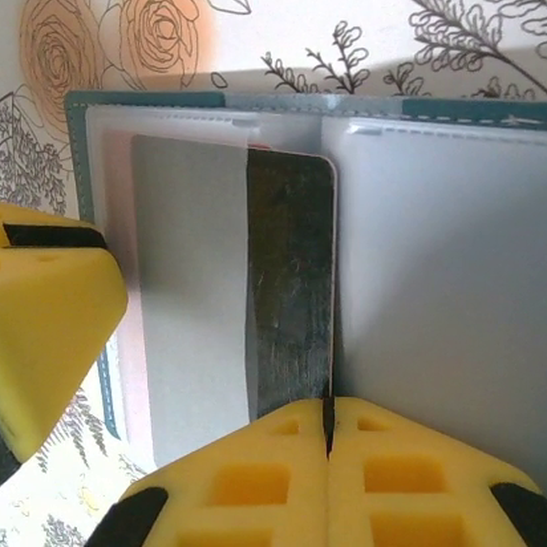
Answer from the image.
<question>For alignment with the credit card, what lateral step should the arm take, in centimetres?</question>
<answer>left by 0.7cm</answer>
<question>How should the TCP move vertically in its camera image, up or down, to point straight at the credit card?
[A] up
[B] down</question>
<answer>A</answer>
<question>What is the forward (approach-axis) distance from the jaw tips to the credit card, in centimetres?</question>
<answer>1.2cm</answer>
